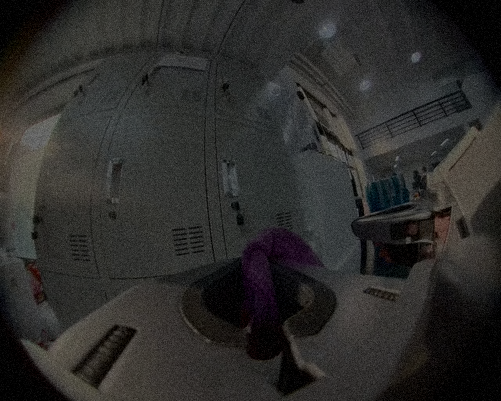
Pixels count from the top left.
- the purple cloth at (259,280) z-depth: 7.9 cm.
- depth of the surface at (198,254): 24.0 cm.
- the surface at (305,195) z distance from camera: 43.6 cm.
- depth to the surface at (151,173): 21.4 cm.
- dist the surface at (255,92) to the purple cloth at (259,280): 64.0 cm.
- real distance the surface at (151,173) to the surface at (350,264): 86.9 cm.
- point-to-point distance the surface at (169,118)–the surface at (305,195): 51.0 cm.
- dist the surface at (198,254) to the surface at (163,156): 24.1 cm.
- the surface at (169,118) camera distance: 24.3 cm.
